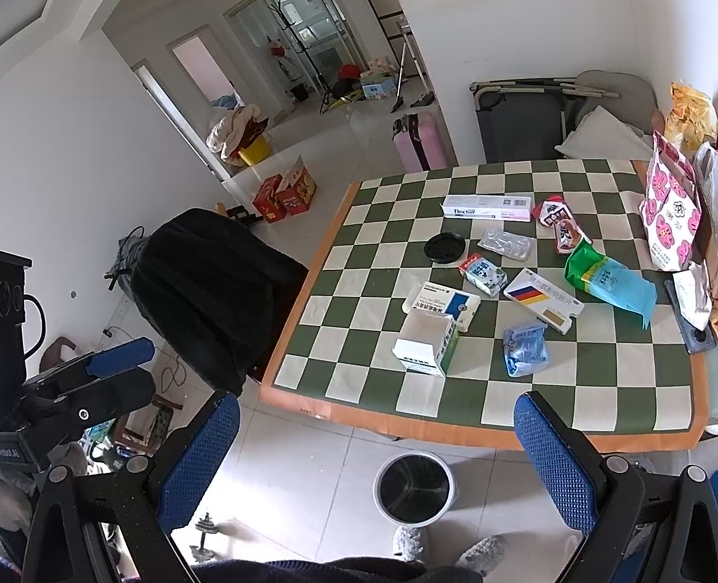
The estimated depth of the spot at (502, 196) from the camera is 0.71 meters.
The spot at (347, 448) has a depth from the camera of 1.27 meters.
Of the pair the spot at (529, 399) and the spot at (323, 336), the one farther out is the spot at (323, 336).
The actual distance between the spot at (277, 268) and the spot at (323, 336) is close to 0.68 meters.
